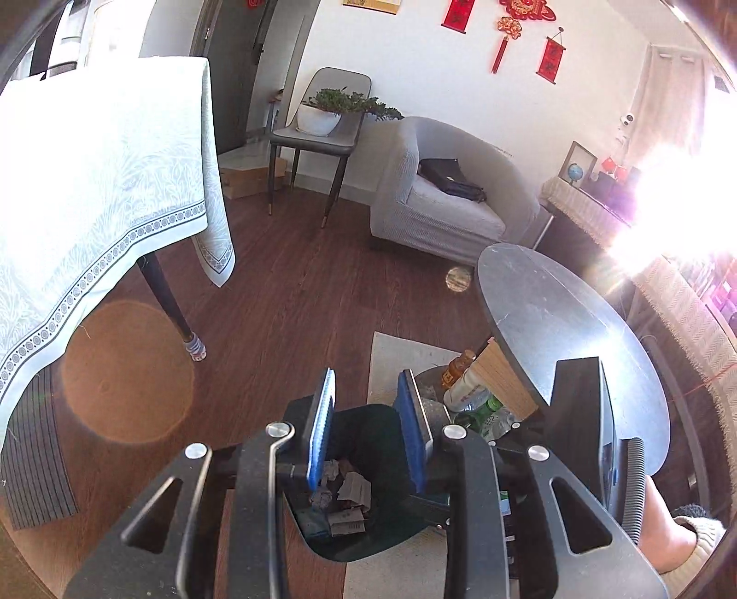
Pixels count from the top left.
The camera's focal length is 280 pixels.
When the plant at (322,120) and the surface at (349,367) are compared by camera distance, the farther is the plant at (322,120).
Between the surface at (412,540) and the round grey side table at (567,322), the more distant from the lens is the surface at (412,540).
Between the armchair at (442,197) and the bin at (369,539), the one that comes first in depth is the bin.
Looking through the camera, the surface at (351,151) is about 1161 millimetres away.
